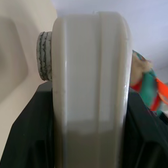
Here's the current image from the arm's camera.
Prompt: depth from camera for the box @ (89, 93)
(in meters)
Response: 0.063

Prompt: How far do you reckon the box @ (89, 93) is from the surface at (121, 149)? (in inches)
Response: 0.9

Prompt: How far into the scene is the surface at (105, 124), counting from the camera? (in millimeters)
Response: 65

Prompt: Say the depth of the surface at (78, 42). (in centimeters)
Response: 6.3

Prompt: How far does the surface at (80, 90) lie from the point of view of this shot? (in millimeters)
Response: 63

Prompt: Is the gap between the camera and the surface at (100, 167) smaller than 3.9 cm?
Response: No

